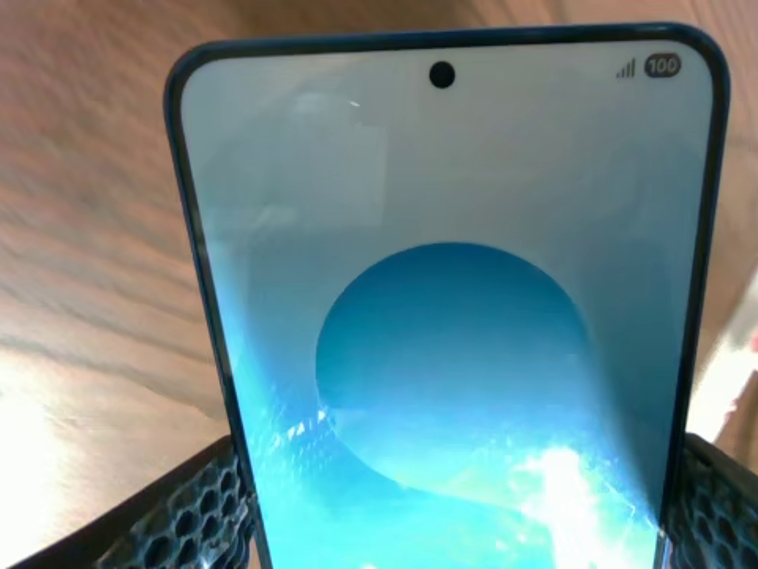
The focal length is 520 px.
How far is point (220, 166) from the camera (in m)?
0.07
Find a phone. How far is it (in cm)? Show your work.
Location: (447, 182)
Opposite edges: (205, 306), (701, 294)
Apparent size = √((701 − 205)² + (306 − 294)²) = 496 px
Actual size ≈ 7.5 cm
Depth = focal length × actual size ÷ apparent size = 520 × 7.5 ÷ 496 = 7.9 cm
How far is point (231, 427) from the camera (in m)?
0.09
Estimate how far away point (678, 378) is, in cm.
8.1
